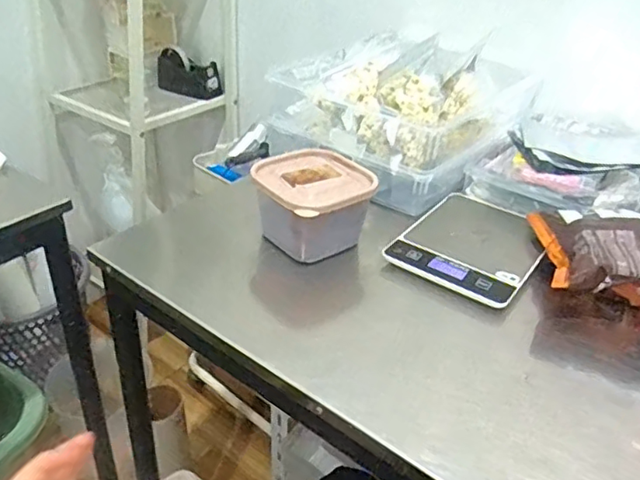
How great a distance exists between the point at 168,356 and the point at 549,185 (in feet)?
3.718

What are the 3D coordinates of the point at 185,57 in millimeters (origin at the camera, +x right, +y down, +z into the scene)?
(-321, -434, 1378)

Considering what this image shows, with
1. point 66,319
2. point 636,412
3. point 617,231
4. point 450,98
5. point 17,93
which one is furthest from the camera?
point 17,93

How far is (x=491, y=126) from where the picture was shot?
2.838 ft

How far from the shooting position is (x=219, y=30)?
4.314 feet

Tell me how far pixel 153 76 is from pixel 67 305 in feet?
2.577

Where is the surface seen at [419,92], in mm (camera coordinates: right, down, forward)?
(127, -189, 743)

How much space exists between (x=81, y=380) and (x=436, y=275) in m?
0.577

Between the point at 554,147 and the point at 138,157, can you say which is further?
the point at 138,157

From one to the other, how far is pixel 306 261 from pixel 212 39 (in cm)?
86.0

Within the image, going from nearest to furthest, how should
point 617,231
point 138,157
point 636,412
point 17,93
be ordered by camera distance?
point 636,412
point 617,231
point 138,157
point 17,93

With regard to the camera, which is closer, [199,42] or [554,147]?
[554,147]

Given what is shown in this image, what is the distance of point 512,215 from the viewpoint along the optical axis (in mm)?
745

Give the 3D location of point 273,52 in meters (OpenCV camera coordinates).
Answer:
(-0.107, -0.428, 1.324)

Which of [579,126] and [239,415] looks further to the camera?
[239,415]

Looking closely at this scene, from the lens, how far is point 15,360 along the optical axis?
122.9 cm

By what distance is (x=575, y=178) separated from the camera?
2.495 ft

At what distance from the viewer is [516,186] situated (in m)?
0.749

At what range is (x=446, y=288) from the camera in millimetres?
629

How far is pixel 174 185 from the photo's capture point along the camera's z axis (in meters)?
1.648

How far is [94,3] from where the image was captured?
4.509 feet

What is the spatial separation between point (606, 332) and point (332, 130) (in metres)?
0.408

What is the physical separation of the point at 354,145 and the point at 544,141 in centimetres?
30.8
